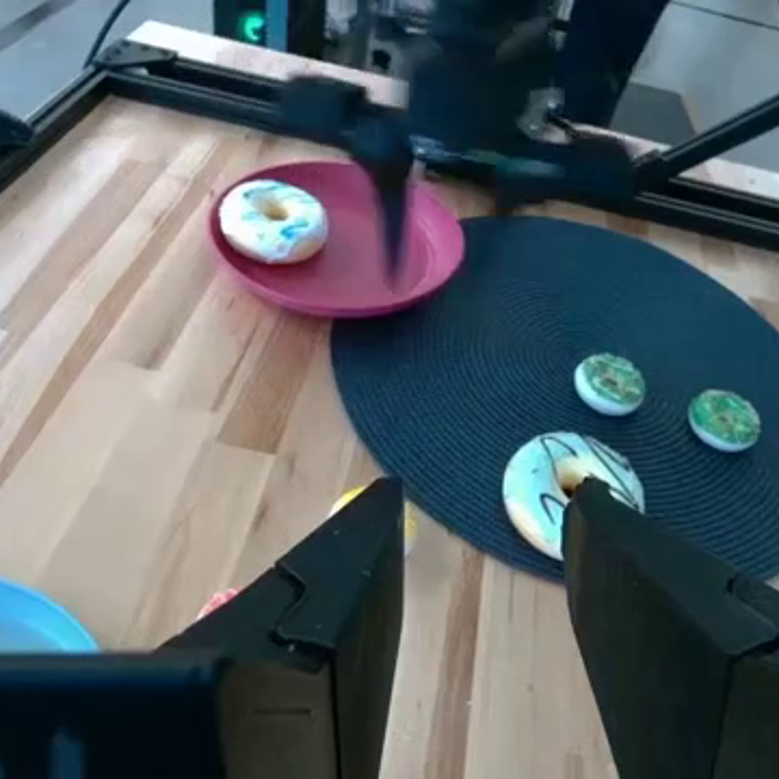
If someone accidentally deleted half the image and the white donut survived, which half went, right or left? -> right
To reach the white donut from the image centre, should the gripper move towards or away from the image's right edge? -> away from
